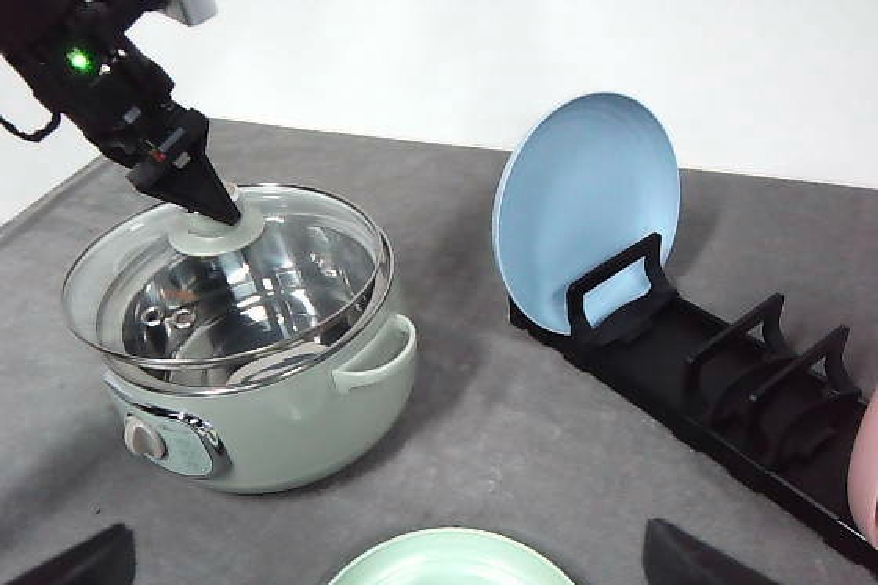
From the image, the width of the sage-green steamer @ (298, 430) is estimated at 22.0 cm.
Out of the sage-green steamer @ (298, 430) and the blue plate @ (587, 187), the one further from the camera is the blue plate.
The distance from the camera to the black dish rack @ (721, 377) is 57.0 cm.
